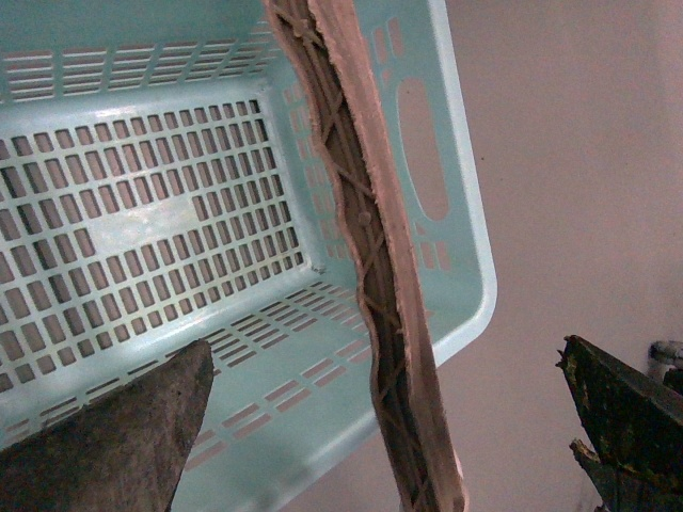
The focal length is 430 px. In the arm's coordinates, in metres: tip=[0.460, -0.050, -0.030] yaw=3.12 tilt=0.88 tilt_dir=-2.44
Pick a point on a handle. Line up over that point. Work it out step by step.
Handle: pixel (374, 268)
Spot straight below the gripper: (366, 335)
Error right in the picture ≈ -0.001 m
Error up in the picture ≈ 0.016 m
Picture right, in the arm's axes = (cos(yaw), sin(yaw)) = (cos(3.12), sin(3.12)) = (-1.000, 0.022)
Picture up, in the arm's axes = (-sin(yaw), cos(yaw)) = (-0.022, -1.000)
Move = error right * picture right + error up * picture up = -0.001 * (-1.000, 0.022) + 0.016 * (-0.022, -1.000) = (0.001, -0.016) m
Target = tip + move = (0.460, -0.050) + (0.001, -0.016) = (0.461, -0.066) m
Distance to move = sqrt(0.001^2 + (-0.016)^2) = 0.016 m
Lined up already (within 0.02 m)? 0.016 < 0.02, so yes
